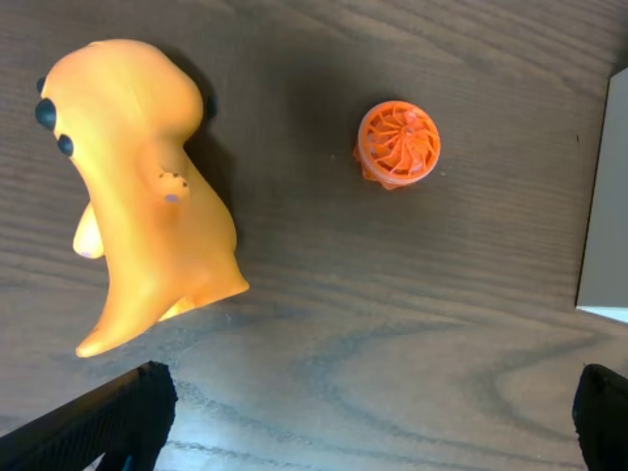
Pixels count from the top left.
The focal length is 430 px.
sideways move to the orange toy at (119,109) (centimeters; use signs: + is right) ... -11.1
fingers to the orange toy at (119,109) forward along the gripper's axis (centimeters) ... 12.3
